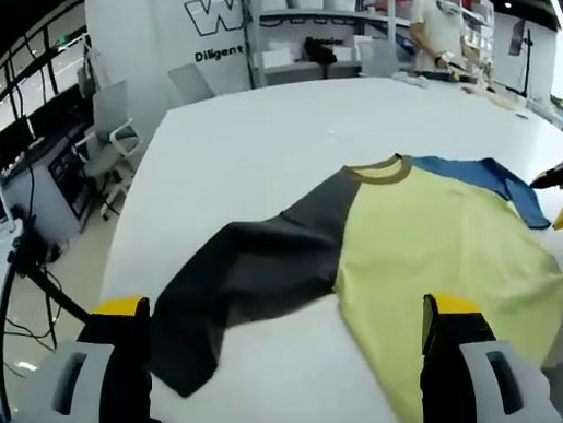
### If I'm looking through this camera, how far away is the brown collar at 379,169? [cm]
36.7 centimetres

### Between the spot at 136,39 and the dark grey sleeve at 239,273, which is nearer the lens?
the dark grey sleeve at 239,273

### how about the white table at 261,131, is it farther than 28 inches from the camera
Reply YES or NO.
NO

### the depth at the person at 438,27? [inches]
33.7 inches

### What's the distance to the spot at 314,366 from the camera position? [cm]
17.2 centimetres

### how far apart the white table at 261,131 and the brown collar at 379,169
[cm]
30.3 centimetres

